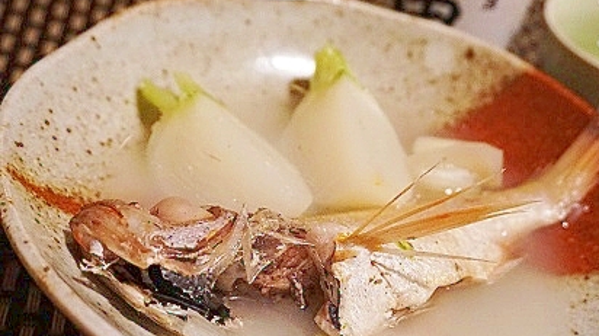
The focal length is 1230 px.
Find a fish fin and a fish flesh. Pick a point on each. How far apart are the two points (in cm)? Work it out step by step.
Fish fin: at (431, 223), depth ≈ 36.1 cm
Fish flesh: at (332, 246), depth ≈ 35.1 cm
Gap across the image ≈ 3.0 cm
Depth gap = 36.1 - 35.1 = 1.0 cm
Straight-line distance = √(gap across the image² + depth gap²) = √(3.0² + 1.0²) = 3.2 cm
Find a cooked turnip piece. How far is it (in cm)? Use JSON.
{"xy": [217, 154], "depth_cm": 39.0}
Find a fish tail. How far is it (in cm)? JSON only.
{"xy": [579, 166], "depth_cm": 42.3}
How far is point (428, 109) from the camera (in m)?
0.46
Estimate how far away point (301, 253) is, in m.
0.35
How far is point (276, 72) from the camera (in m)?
0.45
